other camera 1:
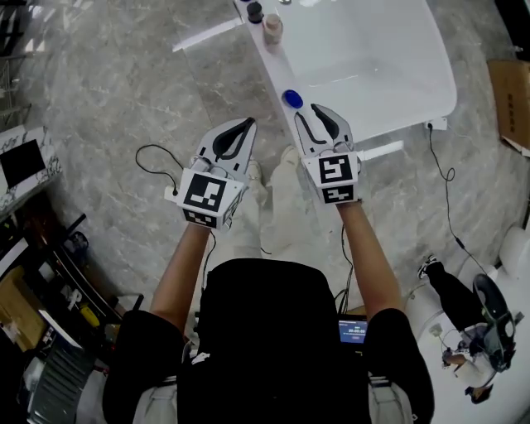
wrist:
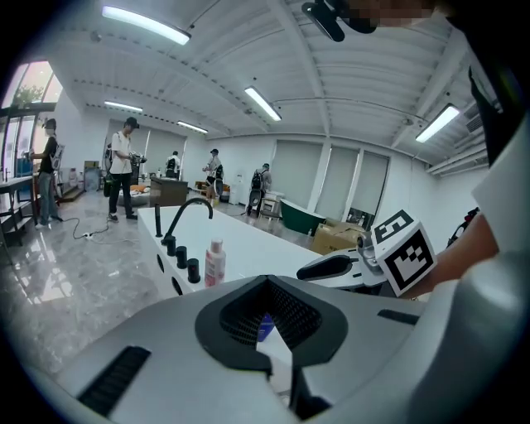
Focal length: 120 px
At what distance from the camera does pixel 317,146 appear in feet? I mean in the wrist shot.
10.7 feet

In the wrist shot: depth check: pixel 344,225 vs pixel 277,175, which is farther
Pixel 277,175

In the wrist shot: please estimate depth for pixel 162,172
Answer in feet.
14.5 feet

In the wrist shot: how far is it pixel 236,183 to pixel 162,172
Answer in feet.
11.5 feet

